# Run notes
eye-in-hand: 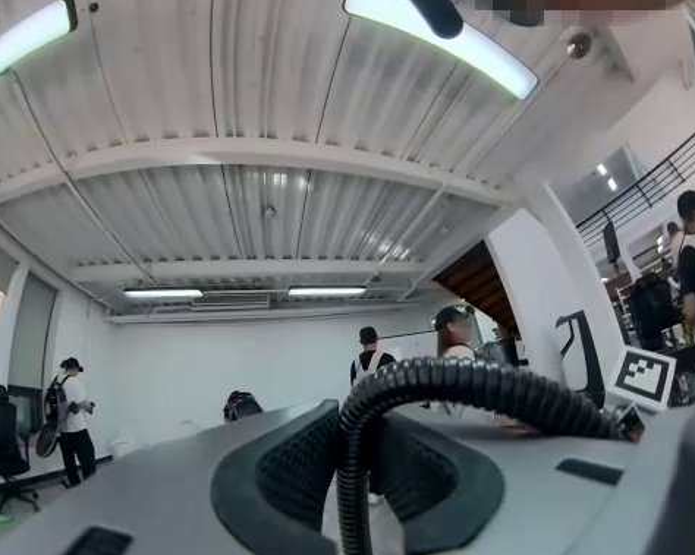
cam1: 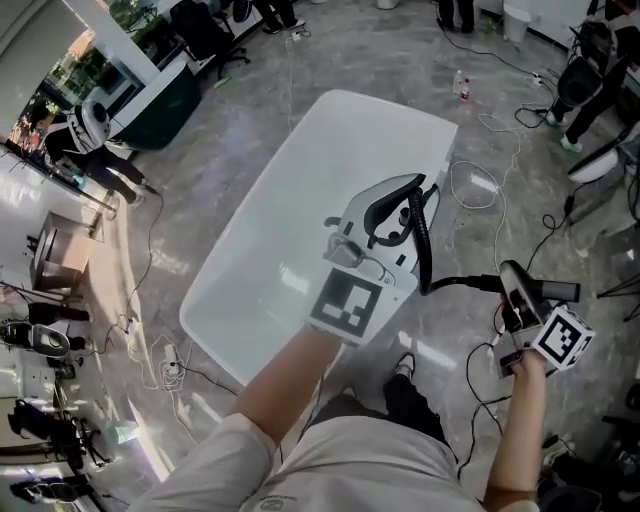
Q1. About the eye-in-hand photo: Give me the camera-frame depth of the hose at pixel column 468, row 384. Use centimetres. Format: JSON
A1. {"result_cm": 7}

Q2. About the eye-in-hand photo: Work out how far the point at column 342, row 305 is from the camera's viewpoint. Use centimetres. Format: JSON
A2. {"result_cm": 435}

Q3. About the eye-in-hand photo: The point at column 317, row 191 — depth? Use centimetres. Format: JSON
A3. {"result_cm": 202}

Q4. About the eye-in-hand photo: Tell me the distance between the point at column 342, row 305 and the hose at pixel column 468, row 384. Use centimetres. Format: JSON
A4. {"result_cm": 431}

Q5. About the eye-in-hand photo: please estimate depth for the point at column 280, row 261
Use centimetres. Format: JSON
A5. {"result_cm": 293}

